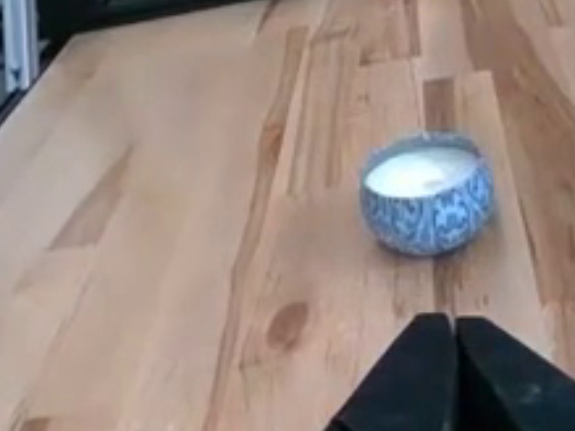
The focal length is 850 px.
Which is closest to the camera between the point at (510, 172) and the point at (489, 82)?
The point at (510, 172).
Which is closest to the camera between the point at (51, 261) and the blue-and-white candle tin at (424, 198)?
The blue-and-white candle tin at (424, 198).
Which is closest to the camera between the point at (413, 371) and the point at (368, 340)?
The point at (413, 371).
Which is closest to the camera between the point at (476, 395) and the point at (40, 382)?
The point at (476, 395).
